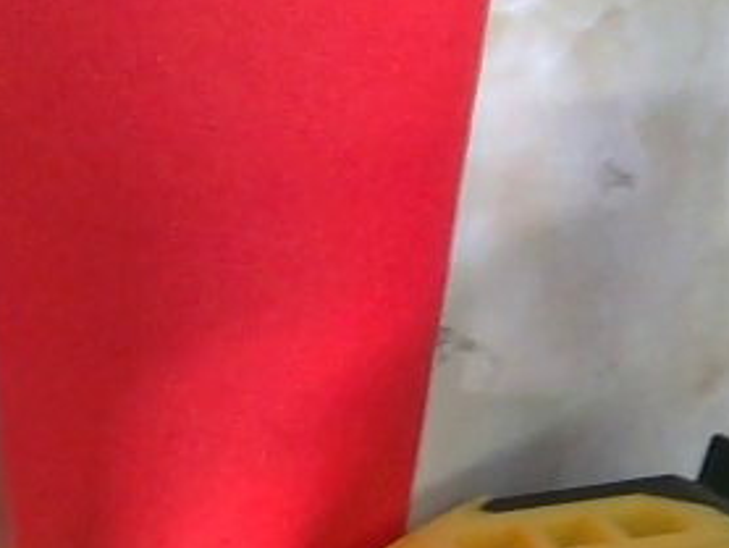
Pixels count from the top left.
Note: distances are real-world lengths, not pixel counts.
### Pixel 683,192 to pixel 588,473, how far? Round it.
6 centimeters

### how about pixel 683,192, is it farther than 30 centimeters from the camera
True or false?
false

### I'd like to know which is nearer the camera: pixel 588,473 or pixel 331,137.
pixel 331,137

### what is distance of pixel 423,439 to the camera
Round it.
16 centimeters

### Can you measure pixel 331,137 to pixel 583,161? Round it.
7 centimeters

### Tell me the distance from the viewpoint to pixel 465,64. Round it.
14 centimeters

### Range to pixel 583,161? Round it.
18 centimeters

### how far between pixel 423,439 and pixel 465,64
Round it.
6 centimeters

